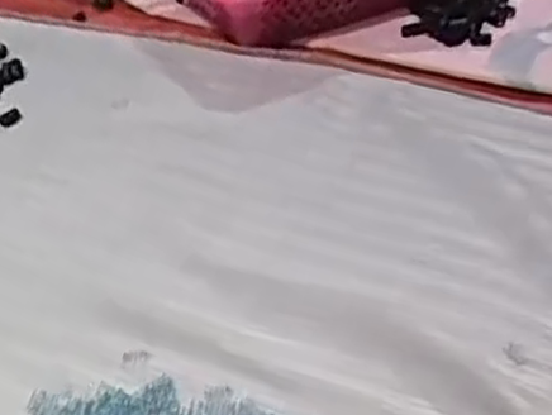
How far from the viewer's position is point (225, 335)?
0.548 m

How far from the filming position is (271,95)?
789 millimetres

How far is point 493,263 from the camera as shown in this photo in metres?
0.594

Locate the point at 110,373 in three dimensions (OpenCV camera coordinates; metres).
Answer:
(-0.102, 0.102, 0.526)

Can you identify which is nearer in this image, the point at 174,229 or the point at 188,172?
the point at 174,229

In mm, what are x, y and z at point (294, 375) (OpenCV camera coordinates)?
(11, 101, 525)

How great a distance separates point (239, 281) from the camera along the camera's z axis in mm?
576

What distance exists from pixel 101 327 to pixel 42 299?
0.057m

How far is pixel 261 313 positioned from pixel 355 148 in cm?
20.8

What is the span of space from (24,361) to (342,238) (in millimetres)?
237

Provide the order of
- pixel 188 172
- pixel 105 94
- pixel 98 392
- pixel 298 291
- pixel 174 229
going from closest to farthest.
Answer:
pixel 98 392
pixel 298 291
pixel 174 229
pixel 188 172
pixel 105 94

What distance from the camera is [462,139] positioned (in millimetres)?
715

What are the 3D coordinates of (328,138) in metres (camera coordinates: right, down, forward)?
(0.043, -0.058, 0.730)

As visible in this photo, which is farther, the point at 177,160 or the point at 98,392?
the point at 177,160

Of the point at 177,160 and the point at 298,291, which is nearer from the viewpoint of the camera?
the point at 298,291

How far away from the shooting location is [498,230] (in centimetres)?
61.5

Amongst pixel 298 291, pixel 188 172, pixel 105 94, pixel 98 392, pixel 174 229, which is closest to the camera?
pixel 98 392

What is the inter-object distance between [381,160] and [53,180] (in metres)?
0.266

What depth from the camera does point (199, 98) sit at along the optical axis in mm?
788

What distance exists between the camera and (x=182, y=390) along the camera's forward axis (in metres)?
0.516

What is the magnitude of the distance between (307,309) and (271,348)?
0.124 ft

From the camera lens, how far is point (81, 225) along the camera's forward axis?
65.7 centimetres

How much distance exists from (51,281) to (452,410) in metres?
0.285
